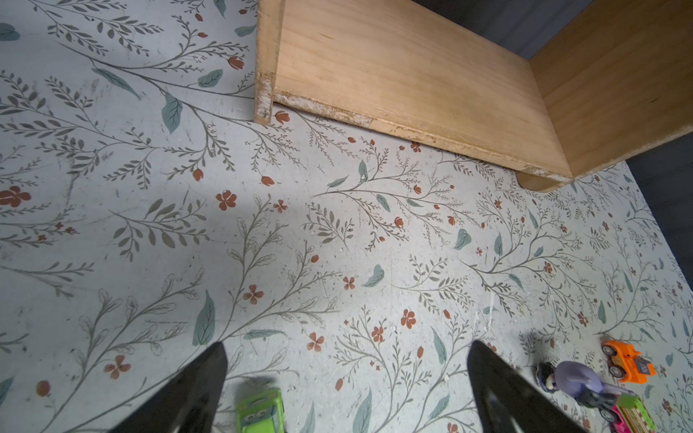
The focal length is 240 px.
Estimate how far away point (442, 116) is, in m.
0.252
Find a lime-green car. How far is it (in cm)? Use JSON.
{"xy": [258, 410], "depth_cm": 15.7}
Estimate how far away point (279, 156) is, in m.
0.244
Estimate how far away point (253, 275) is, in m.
0.200
